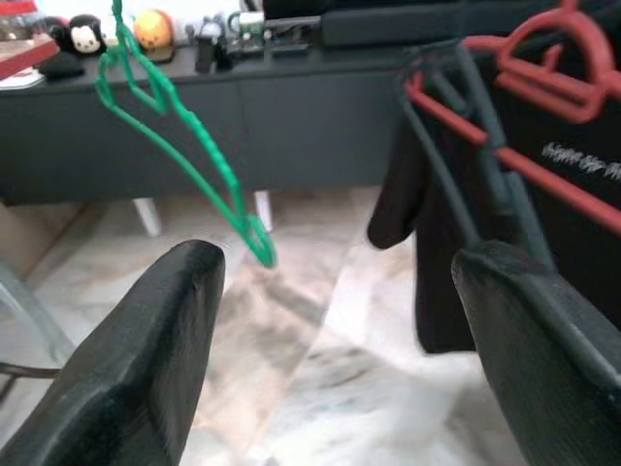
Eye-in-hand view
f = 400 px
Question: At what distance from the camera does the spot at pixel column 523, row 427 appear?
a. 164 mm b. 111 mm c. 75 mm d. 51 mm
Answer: c. 75 mm

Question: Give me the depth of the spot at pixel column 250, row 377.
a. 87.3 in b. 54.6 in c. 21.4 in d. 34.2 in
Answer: d. 34.2 in

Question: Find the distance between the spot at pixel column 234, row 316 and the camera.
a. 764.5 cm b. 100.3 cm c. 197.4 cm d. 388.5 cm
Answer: b. 100.3 cm

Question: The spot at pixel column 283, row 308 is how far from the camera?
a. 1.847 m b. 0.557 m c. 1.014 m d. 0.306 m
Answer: c. 1.014 m

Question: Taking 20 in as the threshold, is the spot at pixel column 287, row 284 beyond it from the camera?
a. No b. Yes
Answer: b. Yes

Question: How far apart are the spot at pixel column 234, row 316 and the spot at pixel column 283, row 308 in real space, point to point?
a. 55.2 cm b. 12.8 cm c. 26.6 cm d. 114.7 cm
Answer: b. 12.8 cm

